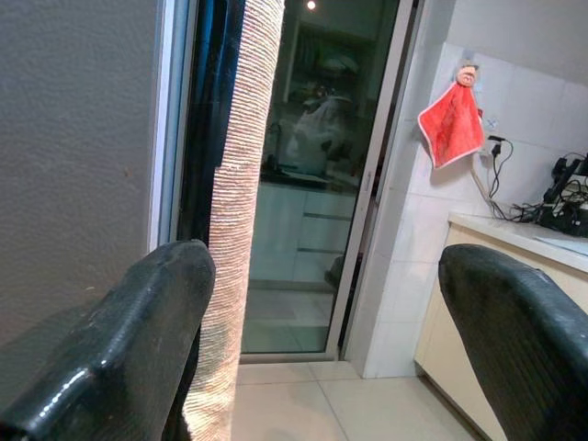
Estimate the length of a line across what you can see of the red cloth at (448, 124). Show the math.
Actual size ≈ 17.4 cm
Endpoints: (423, 133), (478, 114)
Size in pixels = √((478 - 423)² + (133 - 114)²) = 58 px
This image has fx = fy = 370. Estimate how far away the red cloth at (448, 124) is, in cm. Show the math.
Depth = focal length × actual size / size in pixels = 370 × 17.4 / 58 = 111.0 cm
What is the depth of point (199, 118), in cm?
13.6
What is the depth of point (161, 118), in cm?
13.1
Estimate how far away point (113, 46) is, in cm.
12.0
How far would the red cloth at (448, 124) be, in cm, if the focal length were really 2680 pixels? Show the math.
Depth = focal length × actual size / size in pixels = 2680 × 17.4 / 58 = 804.0 cm
